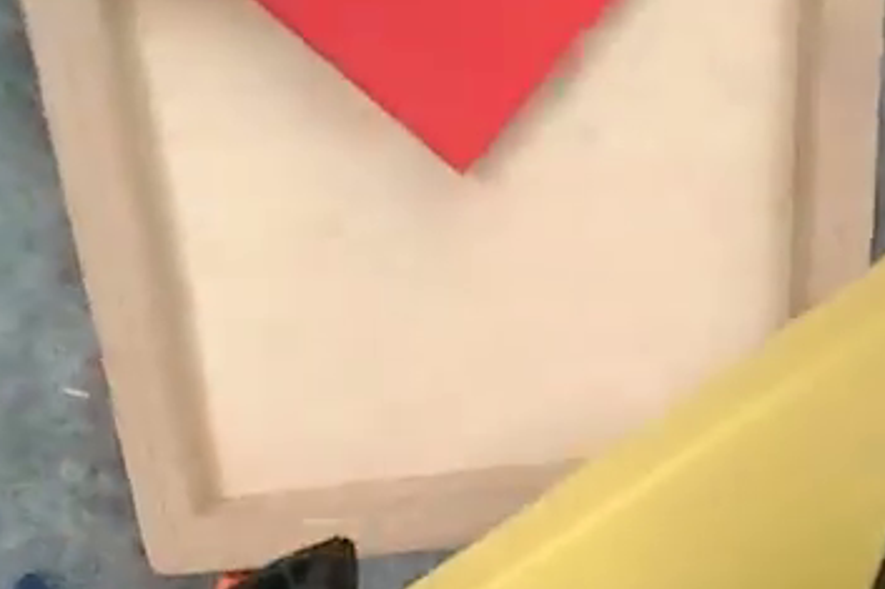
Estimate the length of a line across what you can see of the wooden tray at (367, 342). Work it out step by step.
True size ≈ 12.5 cm
Edges: (63, 184), (873, 184)
Size in the image = 873 − 63 = 810 px
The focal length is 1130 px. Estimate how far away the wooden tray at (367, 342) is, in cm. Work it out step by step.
Depth = focal length × true size / size in the image = 1130 × 12.5 / 810 = 17.4 cm
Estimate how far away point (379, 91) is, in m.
0.164
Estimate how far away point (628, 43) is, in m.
0.173
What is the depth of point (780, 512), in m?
0.108
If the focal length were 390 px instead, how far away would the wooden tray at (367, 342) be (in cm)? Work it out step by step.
Depth = focal length × true size / size in the image = 390 × 12.5 / 810 = 6.0 cm
